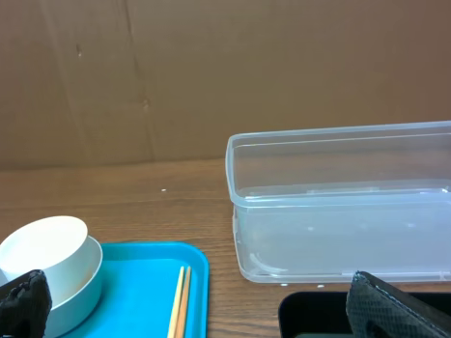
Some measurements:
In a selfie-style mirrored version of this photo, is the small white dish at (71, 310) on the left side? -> no
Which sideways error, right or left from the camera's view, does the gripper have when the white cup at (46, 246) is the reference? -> right
